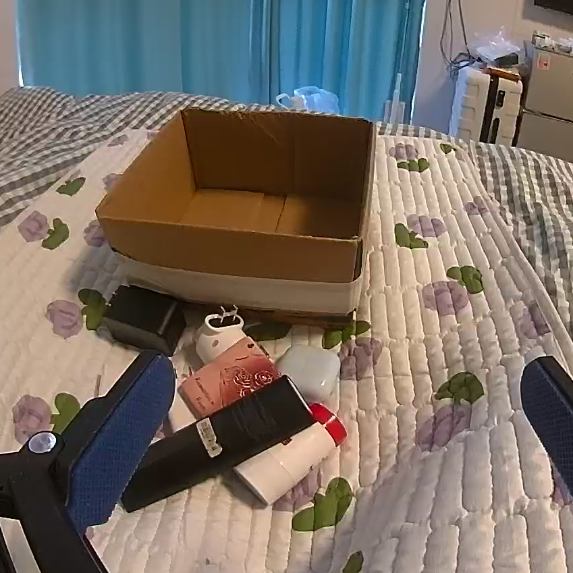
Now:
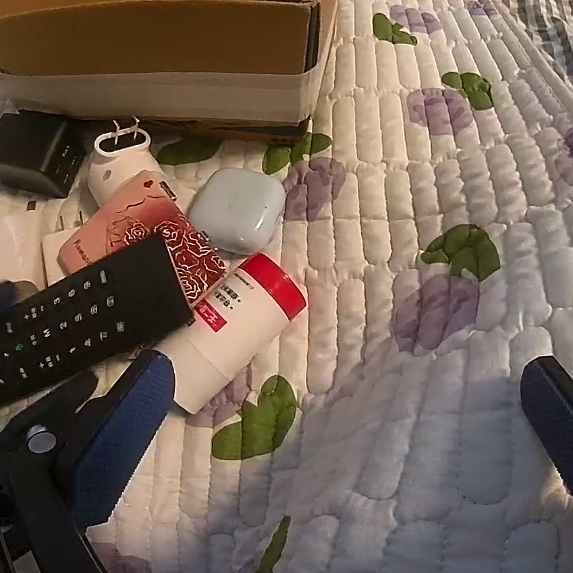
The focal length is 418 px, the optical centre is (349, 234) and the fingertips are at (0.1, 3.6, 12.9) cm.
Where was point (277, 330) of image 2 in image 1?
[332, 449]
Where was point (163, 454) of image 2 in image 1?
[256, 528]
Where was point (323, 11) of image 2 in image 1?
[364, 242]
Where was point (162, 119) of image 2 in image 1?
[249, 308]
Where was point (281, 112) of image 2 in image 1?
[335, 307]
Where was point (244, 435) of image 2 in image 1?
[315, 515]
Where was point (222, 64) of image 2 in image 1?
[298, 275]
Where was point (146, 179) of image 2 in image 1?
[247, 343]
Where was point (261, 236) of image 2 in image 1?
[325, 390]
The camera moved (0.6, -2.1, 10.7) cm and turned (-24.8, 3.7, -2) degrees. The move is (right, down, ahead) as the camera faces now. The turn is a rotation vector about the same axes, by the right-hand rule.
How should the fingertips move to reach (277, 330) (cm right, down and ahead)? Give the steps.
Match in image 1: (332, 449)
Lens distortion: too large to triangulate
Estimated depth ≈ 18.2 cm
Right of the camera = (x − centre x) × depth / focal length = (277 − 349) × 18.2 / 418 = -3.1 cm
Down from the camera = (y − centre y) × depth / focal length = (330 − 234) × 18.2 / 418 = 4.2 cm
Offset = (right, down, depth) − fingertips = (-3.1, 4.2, 18.2) − (0.1, 3.6, 12.9) = (-3.2, 0.6, 5.3) cm
Between the fingers? no
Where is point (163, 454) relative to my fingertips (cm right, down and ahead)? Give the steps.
Match in image 1: (256, 528)
Lens distortion: too large to triangulate
Estimated depth ≈ 15.6 cm
Right of the camera ≈ -8.4 cm
Down from the camera ≈ 9.9 cm
Offset = (right, down, depth) − fingertips = (-8.4, 9.9, 15.6) − (0.1, 3.6, 12.9) = (-8.5, 6.3, 2.7) cm
Between the fingers? no
